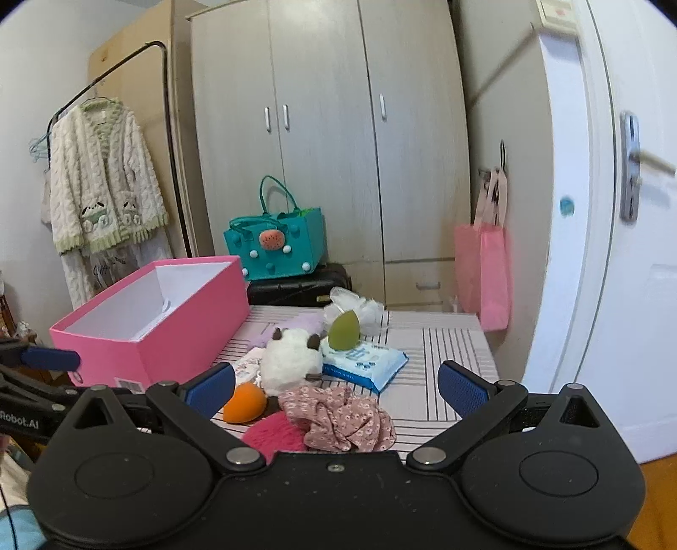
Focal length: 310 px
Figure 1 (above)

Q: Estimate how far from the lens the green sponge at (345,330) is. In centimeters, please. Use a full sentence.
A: In camera coordinates, the green sponge at (345,330) has a depth of 40.7 cm.
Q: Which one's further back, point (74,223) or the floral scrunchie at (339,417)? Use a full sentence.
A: Checking point (74,223) against the floral scrunchie at (339,417), the farther from the camera turns out to be point (74,223).
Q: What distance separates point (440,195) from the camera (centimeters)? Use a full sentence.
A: The estimated depth of point (440,195) from the camera is 109.5 cm.
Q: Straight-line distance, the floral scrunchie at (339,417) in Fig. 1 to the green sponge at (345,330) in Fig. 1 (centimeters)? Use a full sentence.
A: The green sponge at (345,330) in Fig. 1 lies at a distance from the floral scrunchie at (339,417) in Fig. 1 of about 16.0 cm.
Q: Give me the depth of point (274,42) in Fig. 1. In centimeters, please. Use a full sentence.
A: Seen from the camera, point (274,42) in Fig. 1 lies at a depth of 89.8 cm.
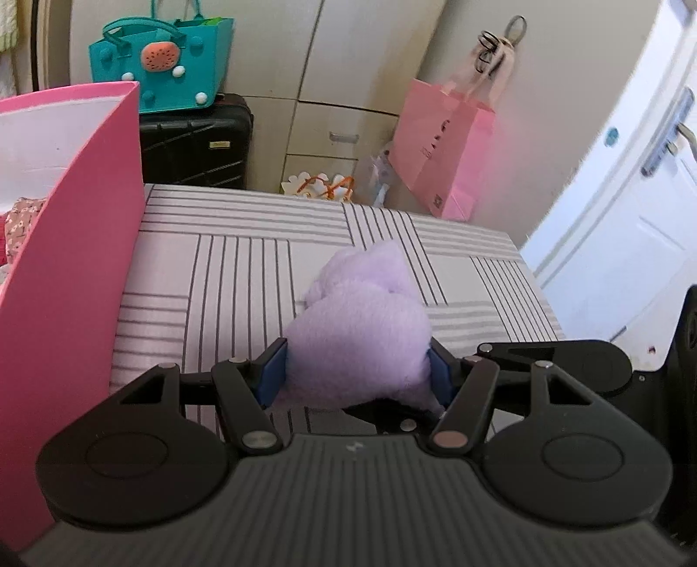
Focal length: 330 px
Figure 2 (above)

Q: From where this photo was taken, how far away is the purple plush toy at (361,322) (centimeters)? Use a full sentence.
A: From the lens, the purple plush toy at (361,322) is about 12.8 cm away.
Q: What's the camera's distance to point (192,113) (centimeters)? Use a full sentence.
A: Along the camera's viewing axis, point (192,113) is 61.7 cm out.
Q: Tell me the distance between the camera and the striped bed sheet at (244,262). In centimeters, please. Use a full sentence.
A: The striped bed sheet at (244,262) has a depth from the camera of 22.9 cm.
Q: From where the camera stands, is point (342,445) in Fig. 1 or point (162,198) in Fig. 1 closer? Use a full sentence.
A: Measured from the camera, the closer of point (342,445) in Fig. 1 and point (162,198) in Fig. 1 is point (342,445) in Fig. 1.
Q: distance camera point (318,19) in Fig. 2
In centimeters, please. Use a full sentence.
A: Seen from the camera, point (318,19) in Fig. 2 lies at a depth of 67.3 cm.
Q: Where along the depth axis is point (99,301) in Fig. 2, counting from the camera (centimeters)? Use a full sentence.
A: The z-distance from the camera to point (99,301) in Fig. 2 is 13.0 cm.
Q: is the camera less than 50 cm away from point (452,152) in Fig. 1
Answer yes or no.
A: no
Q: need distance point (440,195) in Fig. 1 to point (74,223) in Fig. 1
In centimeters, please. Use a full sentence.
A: As the crow flies, point (440,195) in Fig. 1 to point (74,223) in Fig. 1 is 138.7 cm.
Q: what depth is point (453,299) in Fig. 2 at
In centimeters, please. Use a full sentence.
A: In camera coordinates, point (453,299) in Fig. 2 has a depth of 26.9 cm.
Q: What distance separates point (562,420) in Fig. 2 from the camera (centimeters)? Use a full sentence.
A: From where the picture was taken, point (562,420) in Fig. 2 is about 5.6 cm away.
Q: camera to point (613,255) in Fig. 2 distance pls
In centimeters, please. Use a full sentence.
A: Measured from the camera, point (613,255) in Fig. 2 is 59.8 cm away.
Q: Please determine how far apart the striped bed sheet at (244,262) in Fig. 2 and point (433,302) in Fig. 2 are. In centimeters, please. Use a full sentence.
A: Between the striped bed sheet at (244,262) in Fig. 2 and point (433,302) in Fig. 2, the distance is 15.1 cm.
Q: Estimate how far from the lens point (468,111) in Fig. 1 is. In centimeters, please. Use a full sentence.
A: Measured from the camera, point (468,111) in Fig. 1 is 100.3 cm away.
